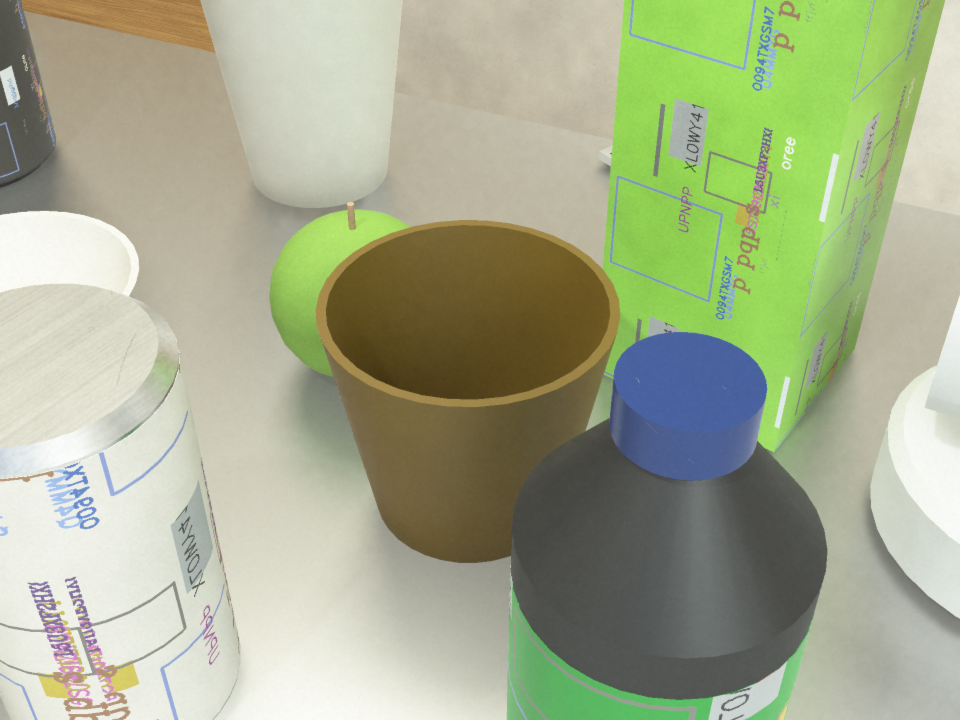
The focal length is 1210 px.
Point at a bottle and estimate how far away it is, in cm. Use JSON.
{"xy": [664, 552], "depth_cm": 24.0}
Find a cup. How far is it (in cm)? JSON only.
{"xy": [464, 344], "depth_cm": 41.5}
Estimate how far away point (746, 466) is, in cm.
24.5
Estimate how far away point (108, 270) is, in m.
0.489
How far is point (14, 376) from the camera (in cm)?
27.2
